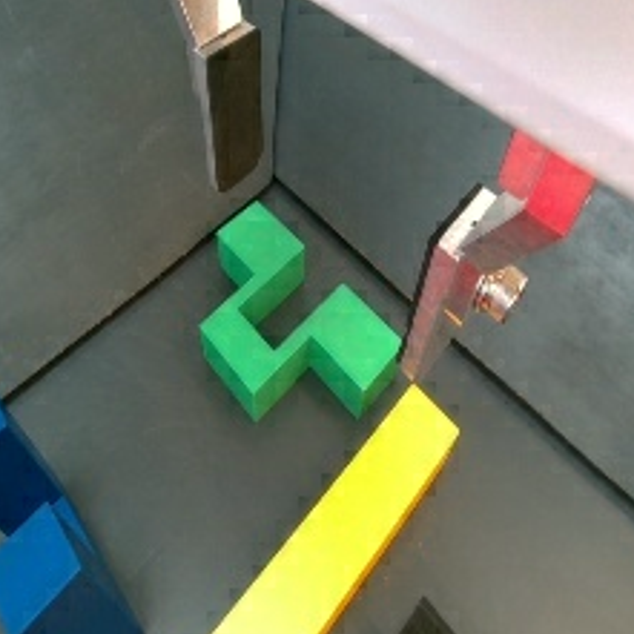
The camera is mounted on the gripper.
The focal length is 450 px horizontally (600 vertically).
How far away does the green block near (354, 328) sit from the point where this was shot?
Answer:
about 32.6 centimetres
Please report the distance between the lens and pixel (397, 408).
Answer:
about 28.9 centimetres
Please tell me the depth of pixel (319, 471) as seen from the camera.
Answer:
about 30.4 centimetres
